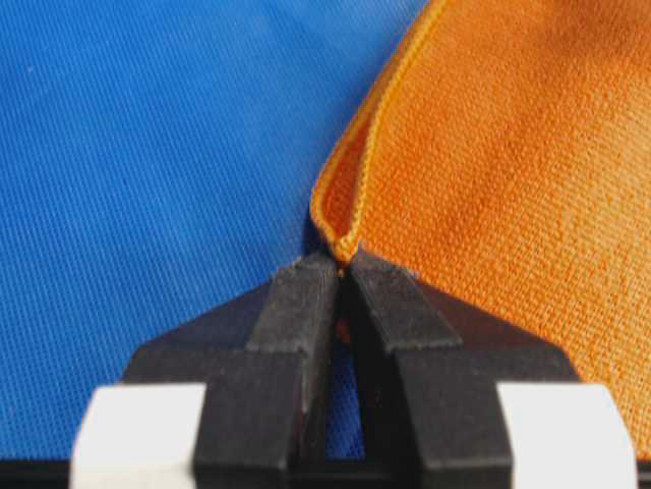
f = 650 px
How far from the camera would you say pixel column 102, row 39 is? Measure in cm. 17.9 centimeters
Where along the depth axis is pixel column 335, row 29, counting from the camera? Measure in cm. 18.1 centimeters
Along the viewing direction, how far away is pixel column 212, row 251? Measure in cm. 15.6 centimeters
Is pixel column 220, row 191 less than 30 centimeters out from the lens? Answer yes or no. yes
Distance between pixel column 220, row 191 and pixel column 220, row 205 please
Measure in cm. 0.4 centimeters
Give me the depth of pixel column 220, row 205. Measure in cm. 16.1 centimeters
